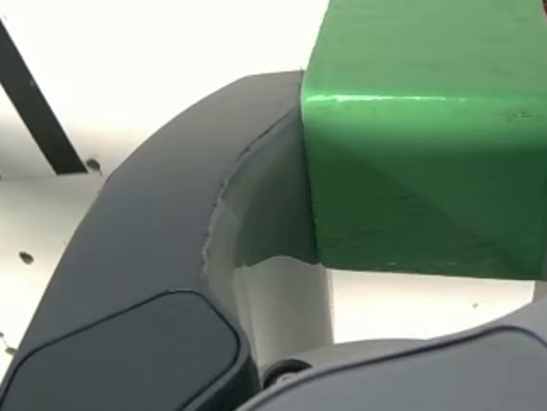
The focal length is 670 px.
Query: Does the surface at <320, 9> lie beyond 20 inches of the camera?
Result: No.
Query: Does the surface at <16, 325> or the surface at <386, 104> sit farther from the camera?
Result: The surface at <16, 325>.
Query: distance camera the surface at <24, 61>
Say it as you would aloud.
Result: Twelve inches.
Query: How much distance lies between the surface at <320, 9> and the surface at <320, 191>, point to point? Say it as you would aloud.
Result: Six inches.
